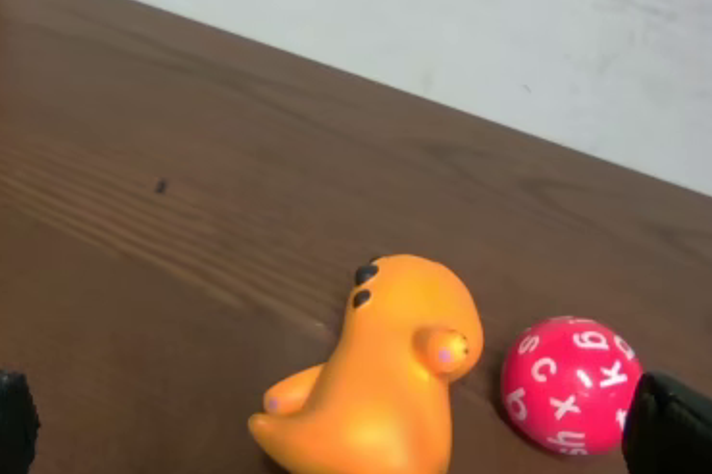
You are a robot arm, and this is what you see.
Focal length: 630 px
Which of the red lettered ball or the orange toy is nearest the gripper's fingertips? The closer one is the orange toy.
